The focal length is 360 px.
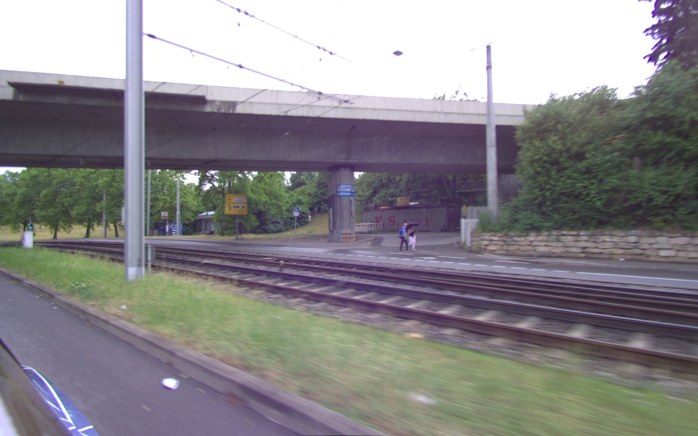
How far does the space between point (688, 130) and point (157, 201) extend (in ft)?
199

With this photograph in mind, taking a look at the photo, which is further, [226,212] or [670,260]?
[226,212]

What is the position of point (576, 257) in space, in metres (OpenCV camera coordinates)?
(10.86, 1.86, 16.89)

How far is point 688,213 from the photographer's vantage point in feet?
48.7

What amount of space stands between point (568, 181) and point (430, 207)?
881 inches

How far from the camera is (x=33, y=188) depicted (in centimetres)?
6616

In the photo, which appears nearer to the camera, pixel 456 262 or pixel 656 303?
pixel 656 303

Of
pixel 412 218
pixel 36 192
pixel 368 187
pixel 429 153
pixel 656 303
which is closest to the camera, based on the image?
pixel 656 303

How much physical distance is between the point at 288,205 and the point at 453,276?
173 feet

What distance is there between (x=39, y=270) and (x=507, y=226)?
797 inches

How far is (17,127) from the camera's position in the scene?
2359 cm

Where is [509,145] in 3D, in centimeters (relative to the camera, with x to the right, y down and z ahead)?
(1443, -606, 3163)

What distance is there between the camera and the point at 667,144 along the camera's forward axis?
15238mm

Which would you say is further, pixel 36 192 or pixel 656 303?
pixel 36 192

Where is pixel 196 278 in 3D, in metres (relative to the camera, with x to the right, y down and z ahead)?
(-4.12, 1.67, 10.14)

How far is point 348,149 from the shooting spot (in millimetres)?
29164

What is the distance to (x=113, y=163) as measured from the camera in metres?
26.8

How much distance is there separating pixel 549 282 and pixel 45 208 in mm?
82251

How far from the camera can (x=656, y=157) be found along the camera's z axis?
51.7ft

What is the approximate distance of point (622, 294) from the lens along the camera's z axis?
295 inches

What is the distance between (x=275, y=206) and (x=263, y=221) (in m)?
10.4

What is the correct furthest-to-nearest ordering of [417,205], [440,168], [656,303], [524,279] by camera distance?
[417,205]
[440,168]
[524,279]
[656,303]

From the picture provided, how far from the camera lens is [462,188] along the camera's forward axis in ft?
161
